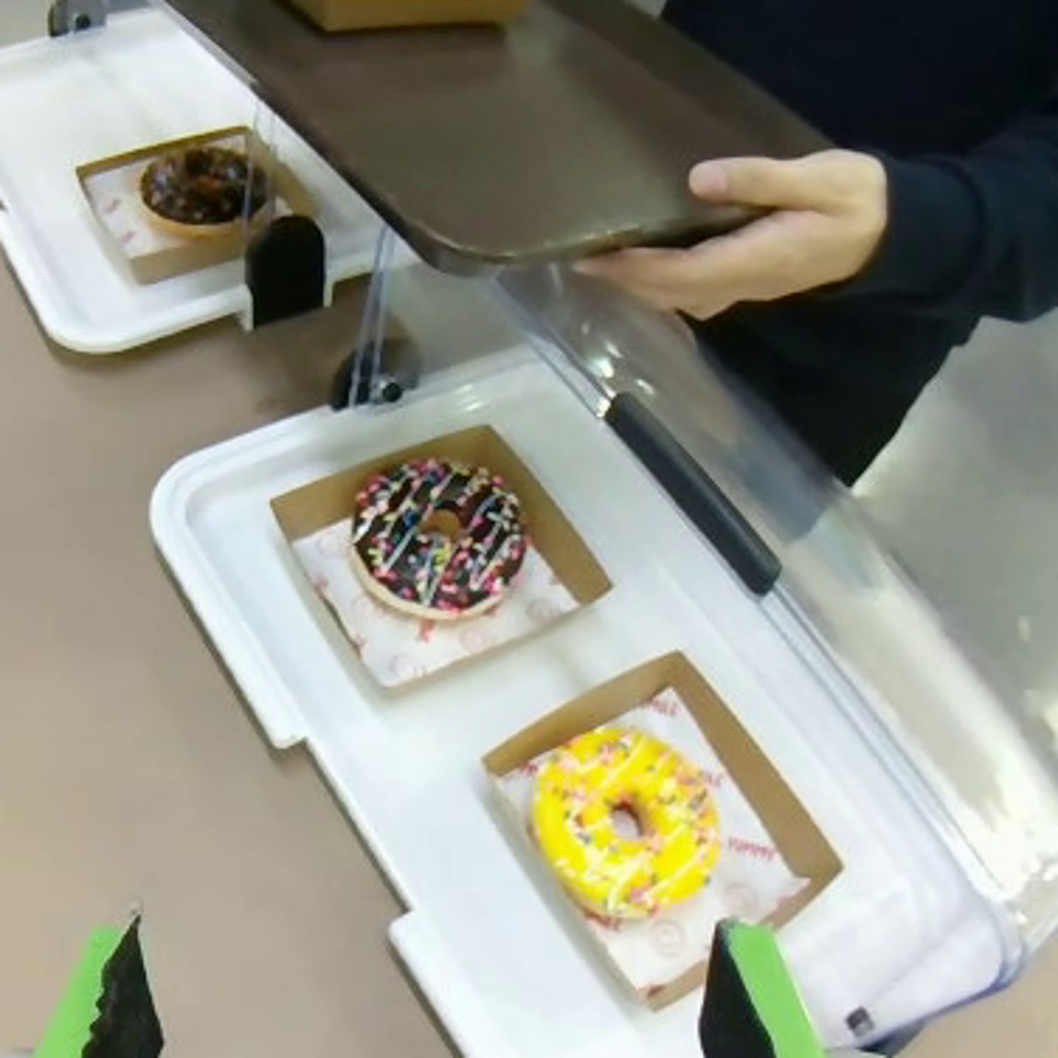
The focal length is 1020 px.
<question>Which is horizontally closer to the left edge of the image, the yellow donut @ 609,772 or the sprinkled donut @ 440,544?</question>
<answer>the sprinkled donut</answer>
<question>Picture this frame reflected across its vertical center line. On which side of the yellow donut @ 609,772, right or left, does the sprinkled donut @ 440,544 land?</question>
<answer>right</answer>
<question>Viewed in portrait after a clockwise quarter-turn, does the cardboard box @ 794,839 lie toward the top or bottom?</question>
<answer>bottom</answer>
